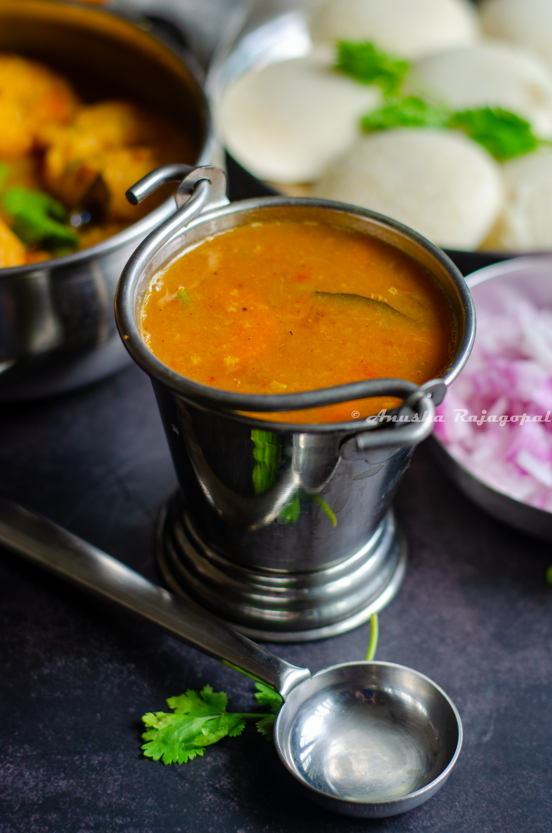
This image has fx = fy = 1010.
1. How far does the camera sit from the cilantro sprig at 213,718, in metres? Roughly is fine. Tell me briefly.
About 0.24 m from the camera.
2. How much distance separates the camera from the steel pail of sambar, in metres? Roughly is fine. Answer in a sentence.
It's 0.22 m away.
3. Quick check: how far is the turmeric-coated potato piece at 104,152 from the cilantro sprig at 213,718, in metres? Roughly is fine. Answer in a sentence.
The distance is about 0.19 m.
